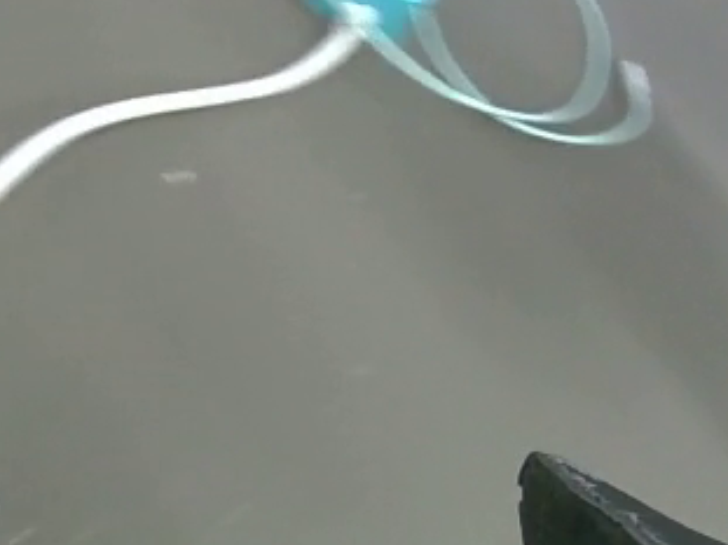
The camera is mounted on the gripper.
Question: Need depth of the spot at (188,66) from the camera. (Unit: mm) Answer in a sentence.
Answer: Looking through the camera, the spot at (188,66) is about 390 mm away.

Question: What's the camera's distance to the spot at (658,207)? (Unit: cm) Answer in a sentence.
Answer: The distance between the lens and the spot at (658,207) is 49.1 cm.

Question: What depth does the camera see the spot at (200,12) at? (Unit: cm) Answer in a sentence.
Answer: The distance between the lens and the spot at (200,12) is 40.5 cm.

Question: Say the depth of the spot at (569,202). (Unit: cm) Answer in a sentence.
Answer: The spot at (569,202) sits 46.3 cm from the camera.

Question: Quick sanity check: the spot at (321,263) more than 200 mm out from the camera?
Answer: Yes.

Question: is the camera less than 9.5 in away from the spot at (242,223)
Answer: No.

